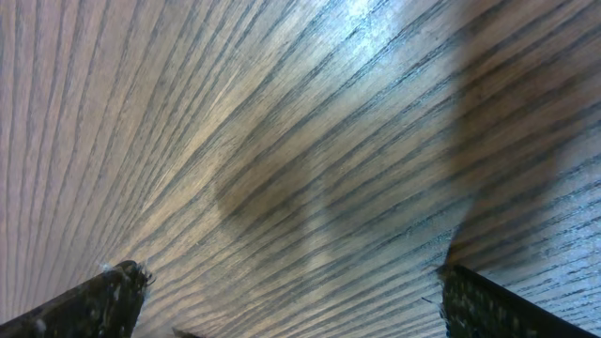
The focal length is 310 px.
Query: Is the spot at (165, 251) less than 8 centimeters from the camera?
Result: no
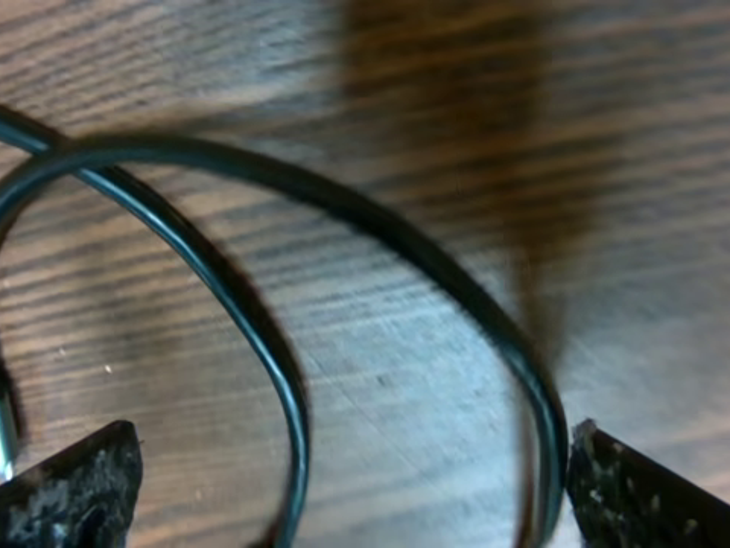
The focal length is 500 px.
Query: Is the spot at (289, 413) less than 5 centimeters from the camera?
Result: no
